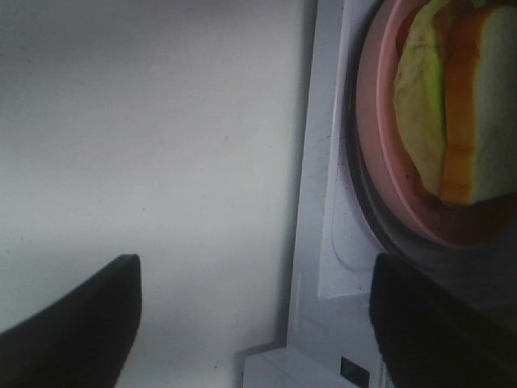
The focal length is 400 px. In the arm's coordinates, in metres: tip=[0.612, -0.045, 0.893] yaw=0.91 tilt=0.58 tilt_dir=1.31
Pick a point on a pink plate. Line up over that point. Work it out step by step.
Pink plate: pixel (471, 225)
Going straight down, the gripper lands at: (127, 198)
Error right in the picture ≈ 0.244 m
Error up in the picture ≈ -0.033 m
Picture right, in the arm's axes = (cos(yaw), sin(yaw)) = (cos(0.91), sin(0.91)) = (0.614, 0.790)
Picture up, in the arm's axes = (-sin(yaw), cos(yaw)) = (-0.790, 0.614)
Move = error right × picture right + error up × picture up = 0.244 × (0.614, 0.790) + (-0.033) × (-0.790, 0.614) = (0.176, 0.172) m
Target = tip + move = (0.612, -0.045) + (0.176, 0.172) = (0.788, 0.127) m
Length of the move = √(0.176² + 0.172²) = 0.246 m
Lined up to begin with (within 0.02 m)? 0.246 ≥ 0.02, so no
